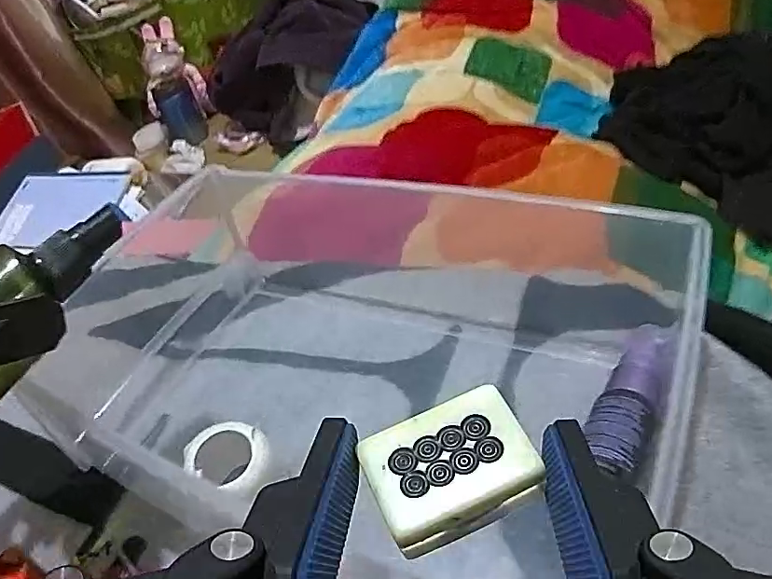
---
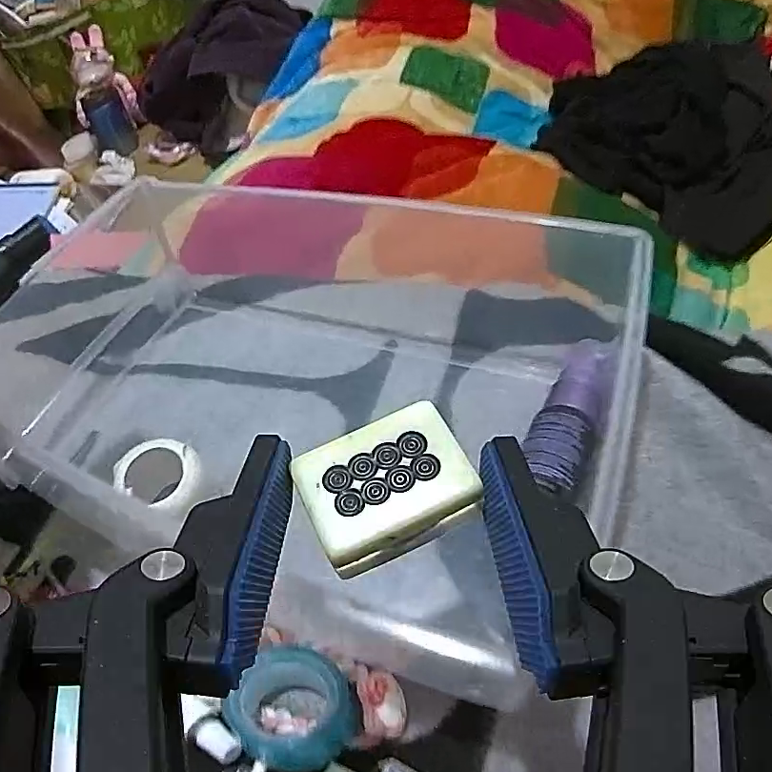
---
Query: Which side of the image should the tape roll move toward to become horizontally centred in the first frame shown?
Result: right
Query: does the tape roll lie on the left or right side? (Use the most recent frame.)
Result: left
